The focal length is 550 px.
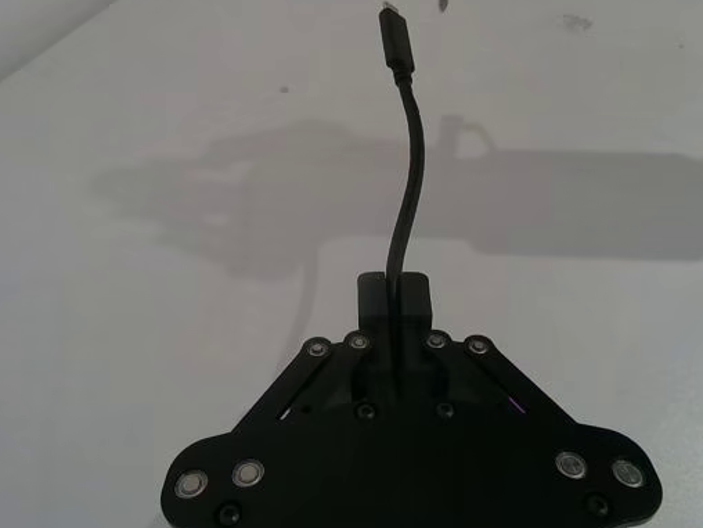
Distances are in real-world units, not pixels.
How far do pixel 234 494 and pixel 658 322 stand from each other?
0.207 m

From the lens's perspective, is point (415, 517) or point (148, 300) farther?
point (148, 300)

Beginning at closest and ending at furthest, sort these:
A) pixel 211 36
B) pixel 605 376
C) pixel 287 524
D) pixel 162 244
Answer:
pixel 287 524
pixel 605 376
pixel 162 244
pixel 211 36

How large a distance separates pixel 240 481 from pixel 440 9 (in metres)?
0.368

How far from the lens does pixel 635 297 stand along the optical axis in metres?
0.244

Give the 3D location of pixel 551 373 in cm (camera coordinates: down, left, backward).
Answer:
(4.7, -8.6, -23.2)

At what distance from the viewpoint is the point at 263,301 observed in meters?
0.277

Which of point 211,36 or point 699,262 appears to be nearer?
point 699,262

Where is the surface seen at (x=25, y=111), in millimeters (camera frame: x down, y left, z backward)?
(-105, 223, -377)

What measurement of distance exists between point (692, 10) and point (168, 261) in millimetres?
371

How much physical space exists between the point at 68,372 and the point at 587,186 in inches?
11.08

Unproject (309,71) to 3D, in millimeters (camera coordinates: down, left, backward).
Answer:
(-130, 28, -366)

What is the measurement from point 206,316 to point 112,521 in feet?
0.319

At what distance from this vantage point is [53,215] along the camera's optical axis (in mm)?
323

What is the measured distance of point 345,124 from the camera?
0.334 m

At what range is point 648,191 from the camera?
0.273m

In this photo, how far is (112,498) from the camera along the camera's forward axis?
23.8 centimetres

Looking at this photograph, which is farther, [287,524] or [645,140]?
[645,140]

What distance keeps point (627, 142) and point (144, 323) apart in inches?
10.89

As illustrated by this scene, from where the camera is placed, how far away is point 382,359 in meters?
0.150

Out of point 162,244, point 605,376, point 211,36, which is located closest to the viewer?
point 605,376

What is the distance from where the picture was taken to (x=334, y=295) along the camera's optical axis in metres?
0.272

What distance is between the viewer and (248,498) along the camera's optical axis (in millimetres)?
104
